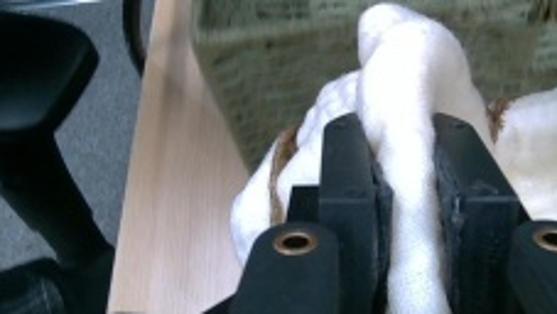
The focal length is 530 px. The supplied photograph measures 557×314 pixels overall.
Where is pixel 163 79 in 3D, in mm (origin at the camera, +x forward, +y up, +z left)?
(367, 52, 76)

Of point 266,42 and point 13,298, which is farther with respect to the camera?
point 13,298

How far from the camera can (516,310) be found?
6.7 centimetres

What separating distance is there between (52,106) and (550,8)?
28.9 cm

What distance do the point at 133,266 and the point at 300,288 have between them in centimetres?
25.7

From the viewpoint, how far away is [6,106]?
13.68 inches

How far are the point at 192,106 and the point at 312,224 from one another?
28.6 cm

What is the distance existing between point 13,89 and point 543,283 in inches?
14.10

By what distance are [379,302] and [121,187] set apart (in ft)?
3.654

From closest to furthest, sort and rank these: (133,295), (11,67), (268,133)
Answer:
(268,133) < (133,295) < (11,67)

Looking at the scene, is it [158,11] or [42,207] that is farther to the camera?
[42,207]

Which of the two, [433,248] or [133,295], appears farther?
[133,295]

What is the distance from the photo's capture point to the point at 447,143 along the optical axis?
0.293 ft

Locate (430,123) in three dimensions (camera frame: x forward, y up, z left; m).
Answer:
(0.096, 0.006, -0.028)

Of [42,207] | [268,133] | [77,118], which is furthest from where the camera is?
[77,118]

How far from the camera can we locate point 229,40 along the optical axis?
0.215 m

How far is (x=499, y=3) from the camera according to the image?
20.2cm

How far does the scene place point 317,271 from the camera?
6.6 cm

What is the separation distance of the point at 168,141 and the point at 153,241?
65mm

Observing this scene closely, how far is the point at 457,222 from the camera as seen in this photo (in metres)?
0.074

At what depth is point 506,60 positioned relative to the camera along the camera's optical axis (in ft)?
0.750

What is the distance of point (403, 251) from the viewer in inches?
3.28

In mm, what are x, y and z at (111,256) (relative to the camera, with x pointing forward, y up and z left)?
(426, -74, 123)
